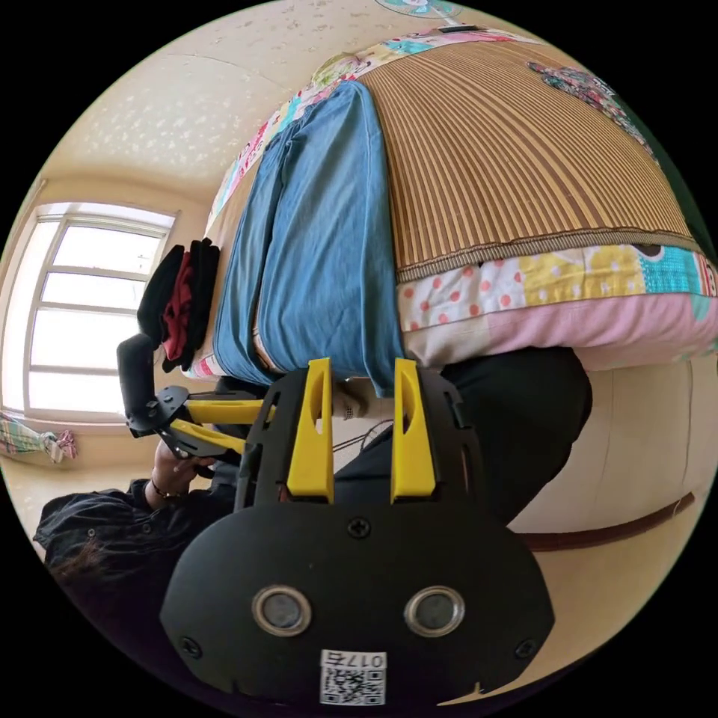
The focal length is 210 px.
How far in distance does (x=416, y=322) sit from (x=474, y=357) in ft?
0.227

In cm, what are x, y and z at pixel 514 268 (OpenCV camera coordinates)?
(12.0, -7.7, 13.0)

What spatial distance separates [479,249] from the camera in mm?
142

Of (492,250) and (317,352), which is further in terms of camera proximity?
(317,352)

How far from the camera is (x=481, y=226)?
13.9cm

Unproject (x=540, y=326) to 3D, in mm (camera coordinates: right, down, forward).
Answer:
(144, -33, 133)

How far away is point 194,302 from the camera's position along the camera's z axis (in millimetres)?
602

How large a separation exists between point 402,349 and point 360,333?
0.047 metres

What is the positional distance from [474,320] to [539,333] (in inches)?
2.30

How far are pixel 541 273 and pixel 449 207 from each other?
0.103 m

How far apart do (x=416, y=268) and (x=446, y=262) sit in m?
0.028

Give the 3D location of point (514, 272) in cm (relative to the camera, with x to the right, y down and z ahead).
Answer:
(12.0, -7.4, 13.0)

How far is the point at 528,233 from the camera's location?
117 millimetres

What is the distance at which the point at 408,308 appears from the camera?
0.191 meters

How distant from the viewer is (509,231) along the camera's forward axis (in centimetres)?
12.7

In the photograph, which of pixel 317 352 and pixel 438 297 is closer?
pixel 438 297

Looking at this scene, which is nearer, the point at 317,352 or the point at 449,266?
the point at 449,266

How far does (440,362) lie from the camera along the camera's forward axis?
0.209 m

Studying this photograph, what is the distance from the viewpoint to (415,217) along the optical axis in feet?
0.580

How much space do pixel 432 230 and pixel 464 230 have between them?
0.099 feet

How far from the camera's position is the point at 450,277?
16.2cm
